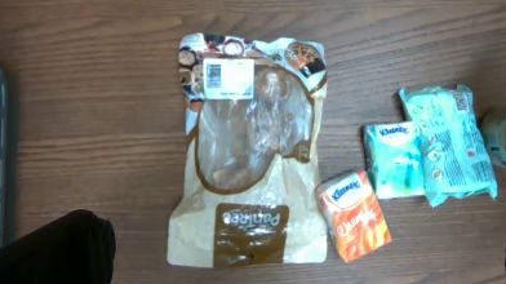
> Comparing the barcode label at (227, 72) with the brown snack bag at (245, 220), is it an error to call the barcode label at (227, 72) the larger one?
yes
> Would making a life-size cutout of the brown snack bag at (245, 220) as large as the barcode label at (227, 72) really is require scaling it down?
yes
